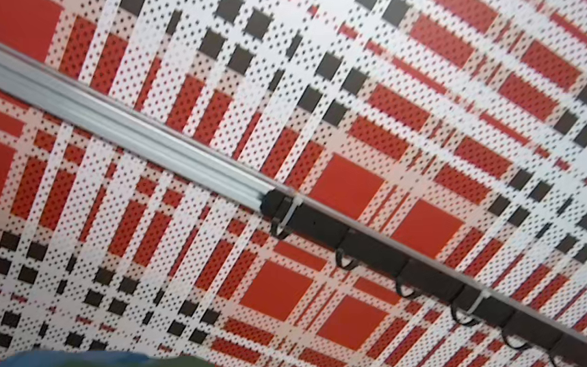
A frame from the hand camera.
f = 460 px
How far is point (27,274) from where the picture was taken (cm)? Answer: Roughly 48.5 centimeters.
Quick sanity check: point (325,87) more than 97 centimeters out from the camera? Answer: No.
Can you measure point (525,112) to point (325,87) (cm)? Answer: Roughly 21.6 centimeters.
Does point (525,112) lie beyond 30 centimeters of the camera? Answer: Yes.
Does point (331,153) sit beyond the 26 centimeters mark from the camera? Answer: Yes.
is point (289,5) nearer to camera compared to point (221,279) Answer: Yes.
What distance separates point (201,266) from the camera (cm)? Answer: Roughly 53.2 centimeters.
